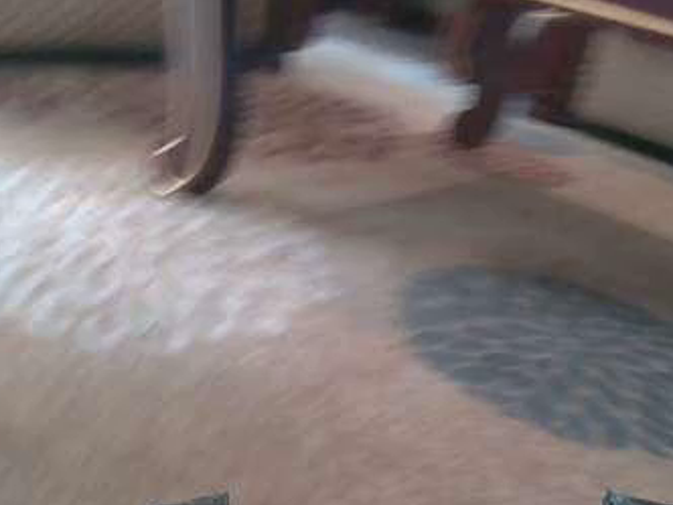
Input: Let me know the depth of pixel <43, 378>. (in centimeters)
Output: ~57.1 centimeters
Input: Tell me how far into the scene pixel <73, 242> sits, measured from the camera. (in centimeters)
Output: ~78.9 centimeters
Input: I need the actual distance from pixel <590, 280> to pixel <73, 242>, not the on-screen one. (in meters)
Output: ~0.607 meters
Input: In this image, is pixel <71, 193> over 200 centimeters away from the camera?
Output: no
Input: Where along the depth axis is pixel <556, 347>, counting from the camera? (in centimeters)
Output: ~78.4 centimeters
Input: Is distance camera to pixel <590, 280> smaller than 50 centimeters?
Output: no
